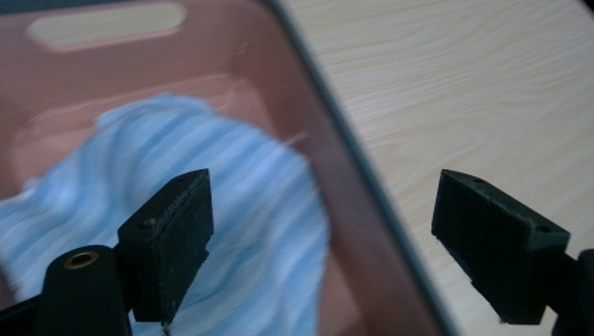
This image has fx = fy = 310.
Do you see a blue striped cloth anywhere? Answer in JSON.
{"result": true}
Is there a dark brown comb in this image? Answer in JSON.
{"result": false}
